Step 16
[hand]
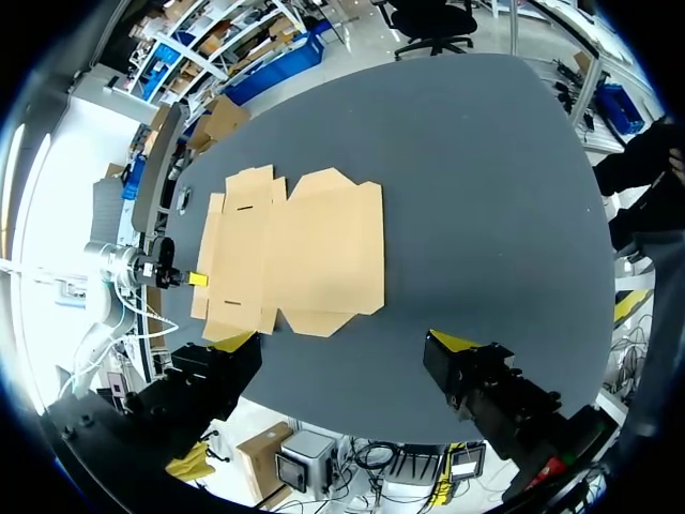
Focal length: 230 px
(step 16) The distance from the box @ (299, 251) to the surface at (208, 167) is 496 mm.
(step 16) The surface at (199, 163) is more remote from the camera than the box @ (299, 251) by 257 mm.
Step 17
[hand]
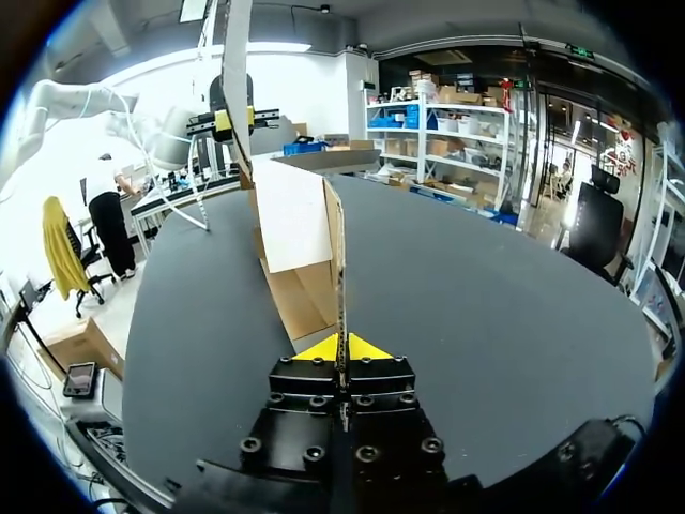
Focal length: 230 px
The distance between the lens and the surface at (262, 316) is 215 mm.
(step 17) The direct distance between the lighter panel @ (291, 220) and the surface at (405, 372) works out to 86 mm.
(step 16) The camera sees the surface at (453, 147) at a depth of 276 mm.
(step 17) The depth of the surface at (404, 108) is 2683 mm.
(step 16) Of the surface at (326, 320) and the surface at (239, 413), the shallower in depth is the surface at (326, 320).
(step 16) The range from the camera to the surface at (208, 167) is 575 mm.
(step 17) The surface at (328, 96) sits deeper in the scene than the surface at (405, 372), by 2977 mm.
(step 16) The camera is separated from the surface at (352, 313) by 309 mm.
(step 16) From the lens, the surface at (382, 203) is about 313 mm away.
